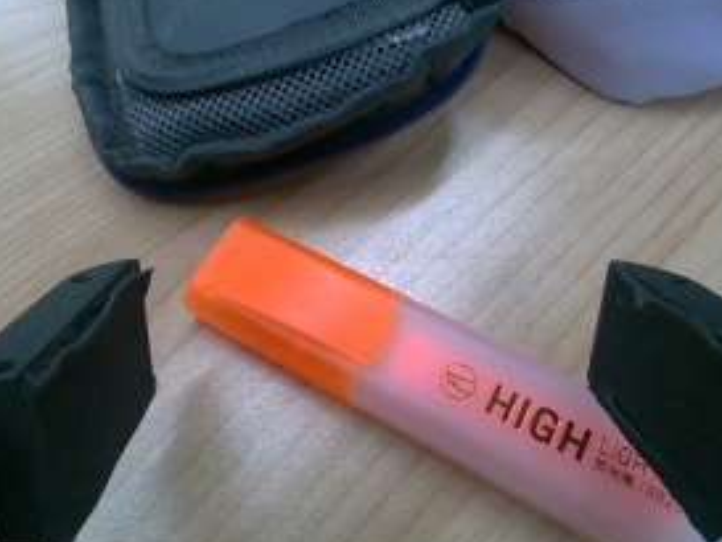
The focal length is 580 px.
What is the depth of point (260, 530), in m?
0.109
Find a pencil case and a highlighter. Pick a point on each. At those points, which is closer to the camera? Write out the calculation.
Pencil case: pixel (239, 80), depth ≈ 12.9 cm
Highlighter: pixel (501, 413), depth ≈ 10.4 cm
Comparison: 10.4 < 12.9
Closer to the camera: highlighter
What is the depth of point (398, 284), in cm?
13.0
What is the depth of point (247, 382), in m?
0.121
